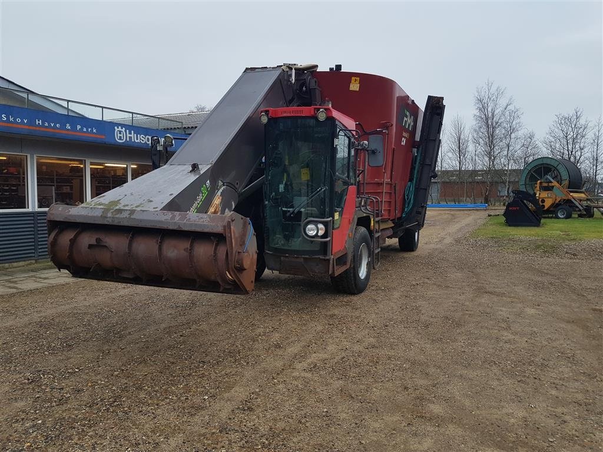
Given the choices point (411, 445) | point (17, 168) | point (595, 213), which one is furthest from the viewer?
point (595, 213)

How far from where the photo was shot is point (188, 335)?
17.9 ft

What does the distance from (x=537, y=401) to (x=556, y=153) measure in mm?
44623

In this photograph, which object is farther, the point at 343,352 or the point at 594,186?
the point at 594,186

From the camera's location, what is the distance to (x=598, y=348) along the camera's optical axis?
5129 millimetres

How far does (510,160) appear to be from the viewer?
42.3 meters

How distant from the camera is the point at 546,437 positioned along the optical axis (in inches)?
129

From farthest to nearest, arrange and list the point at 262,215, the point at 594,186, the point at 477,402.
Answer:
1. the point at 594,186
2. the point at 262,215
3. the point at 477,402

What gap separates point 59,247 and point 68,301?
122 inches

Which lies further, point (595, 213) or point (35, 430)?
point (595, 213)

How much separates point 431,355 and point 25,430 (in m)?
3.76

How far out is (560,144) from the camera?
4209 centimetres

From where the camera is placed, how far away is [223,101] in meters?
6.33

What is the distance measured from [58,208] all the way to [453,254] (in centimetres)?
994

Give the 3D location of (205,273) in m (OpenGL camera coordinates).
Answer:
(-0.89, -0.45, -4.22)

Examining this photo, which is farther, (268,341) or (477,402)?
(268,341)

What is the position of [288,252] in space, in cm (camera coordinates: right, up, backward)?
(-17, -37, -621)

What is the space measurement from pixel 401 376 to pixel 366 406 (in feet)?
2.32

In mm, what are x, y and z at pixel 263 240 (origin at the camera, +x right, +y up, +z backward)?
(-585, -222, -6992)

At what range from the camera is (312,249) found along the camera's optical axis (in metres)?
6.10

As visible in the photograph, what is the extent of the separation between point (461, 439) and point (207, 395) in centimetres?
206

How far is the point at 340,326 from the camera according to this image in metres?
5.86

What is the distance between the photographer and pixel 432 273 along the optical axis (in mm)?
9461
